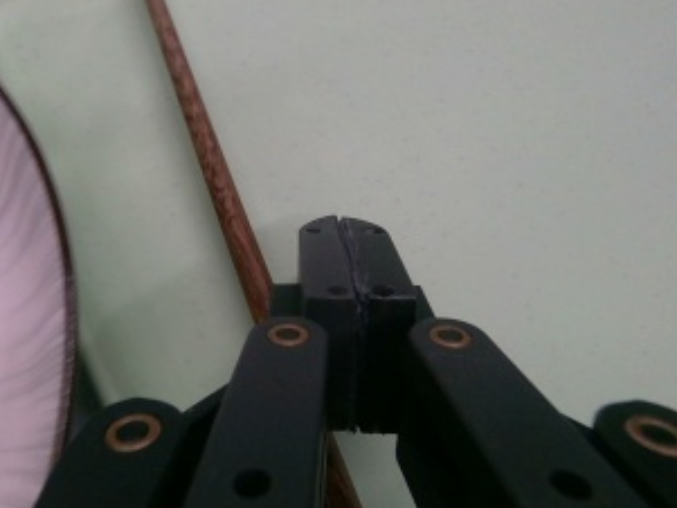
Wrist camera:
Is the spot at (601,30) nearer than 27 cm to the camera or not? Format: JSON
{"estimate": true}
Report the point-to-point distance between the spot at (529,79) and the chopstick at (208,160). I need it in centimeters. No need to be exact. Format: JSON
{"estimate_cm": 10}
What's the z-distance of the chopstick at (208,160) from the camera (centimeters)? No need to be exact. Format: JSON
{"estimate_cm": 12}
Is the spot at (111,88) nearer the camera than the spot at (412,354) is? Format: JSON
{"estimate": false}
